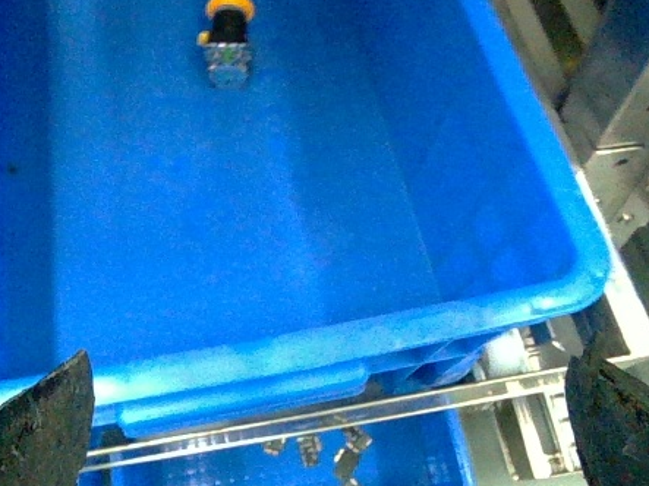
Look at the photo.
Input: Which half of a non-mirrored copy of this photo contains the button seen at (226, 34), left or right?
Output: Left
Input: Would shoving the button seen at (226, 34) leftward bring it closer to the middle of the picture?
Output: No
